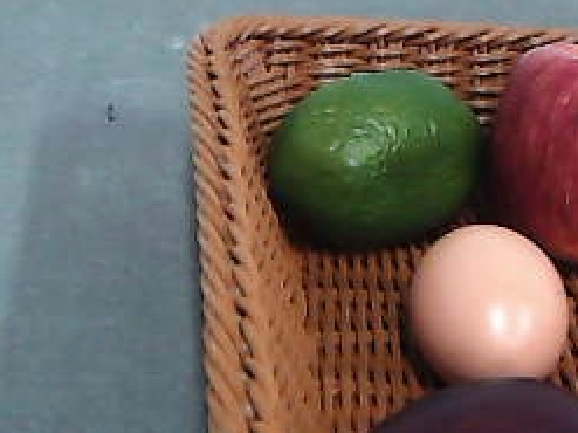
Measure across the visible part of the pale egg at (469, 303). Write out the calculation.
Physical span ≈ 4.4 cm
Edge pixels: (405, 307), (566, 298)
Span in pixels = √((566 − 405)² + (307 − 298)²) = 161 px
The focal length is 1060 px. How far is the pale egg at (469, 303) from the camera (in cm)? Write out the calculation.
Distance = focal length × physical span ÷ span in pixels = 1060 × 4.4 ÷ 161 = 29.0 cm
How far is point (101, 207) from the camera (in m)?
0.402
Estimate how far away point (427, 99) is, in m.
0.352
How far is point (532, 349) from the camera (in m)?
0.280
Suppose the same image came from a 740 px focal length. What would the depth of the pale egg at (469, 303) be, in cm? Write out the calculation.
Distance = focal length × physical span ÷ span in pixels = 740 × 4.4 ÷ 161 = 20.2 cm
